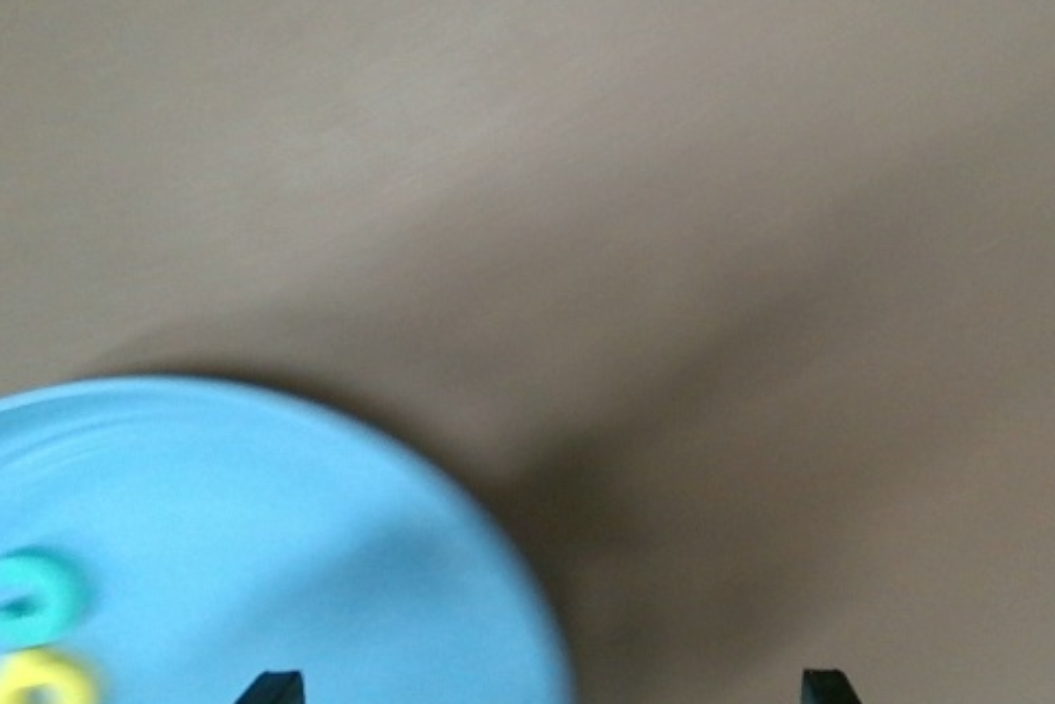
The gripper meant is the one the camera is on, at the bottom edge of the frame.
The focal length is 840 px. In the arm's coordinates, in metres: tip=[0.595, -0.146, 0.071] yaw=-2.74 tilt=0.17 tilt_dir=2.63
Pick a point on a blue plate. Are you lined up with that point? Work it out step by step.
Blue plate: pixel (254, 557)
Going straight down, the gripper lands at: (543, 527)
Gap right in the picture ≈ -0.078 m
Gap up in the picture ≈ 0.000 m
Picture right, in the arm's axes = (cos(yaw), sin(yaw)) = (cos(-2.74), sin(-2.74)) = (-0.920, -0.391)
Picture up, in the arm's axes = (-sin(yaw), cos(yaw)) = (0.391, -0.920)
Move = gap right * picture right + gap up * picture up = -0.078 * (-0.920, -0.391) + 0.000 * (0.391, -0.920) = (0.072, 0.030) m
New position = tip + move = (0.595, -0.146) + (0.072, 0.030) = (0.667, -0.116) m
Length of the move = sqrt(0.072^2 + 0.030^2) = 0.078 m
Lined up (within 0.02 m)? 0.078 >= 0.02, so no
